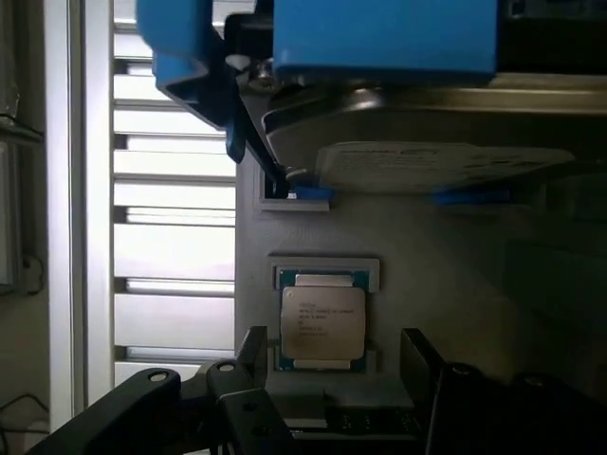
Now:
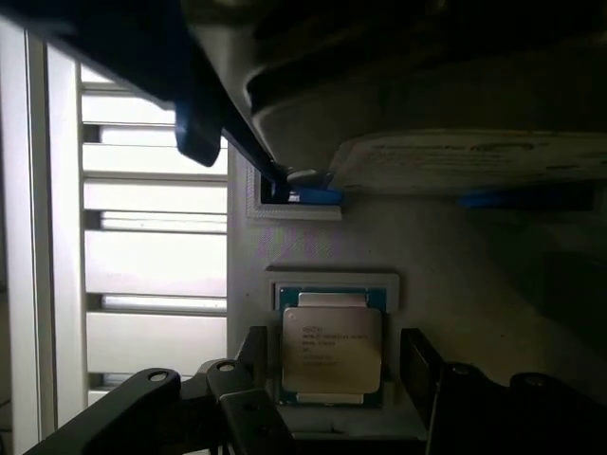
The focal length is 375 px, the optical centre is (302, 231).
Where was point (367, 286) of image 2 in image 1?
[353, 269]
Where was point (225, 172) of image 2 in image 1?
[233, 175]
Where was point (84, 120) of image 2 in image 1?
[116, 131]
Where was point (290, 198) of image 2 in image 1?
[289, 196]
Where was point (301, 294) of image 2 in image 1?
[297, 275]
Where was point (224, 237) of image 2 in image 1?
[232, 229]
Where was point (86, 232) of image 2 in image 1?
[115, 225]
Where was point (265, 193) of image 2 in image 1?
[267, 191]
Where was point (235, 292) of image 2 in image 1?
[242, 275]
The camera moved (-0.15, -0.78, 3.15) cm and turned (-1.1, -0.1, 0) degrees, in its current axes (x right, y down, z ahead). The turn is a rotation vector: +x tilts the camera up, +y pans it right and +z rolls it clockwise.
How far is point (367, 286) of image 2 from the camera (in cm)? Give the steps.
Match in image 1: (353, 269)
Lens distortion: small
Without the rotation = (353, 269) rotated by (1.1, 0.1, 0) degrees = (354, 262)
Shift in y = 262 − 286 = -24 px
Pixels from centre = 262 − 231 = 31 px
Depth = (focal length × move down − pixels from centre × move ahead) ÷ shift = (375 × (-0.78) − 31 × 3.15) ÷ (-24) = (-292.5 − 97.65) ÷ (-24) = -390.15 ÷ (-24) = 16.3 cm
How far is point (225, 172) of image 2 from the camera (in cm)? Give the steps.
Match in image 1: (233, 175)
Lens distortion: small
Without the rotation = (233, 175) rotated by (1.1, 0.1, 0) degrees = (233, 168)
Shift in x = 233 − 225 = 8 px, too small to triangulate
Depth ≈ 17.1 cm
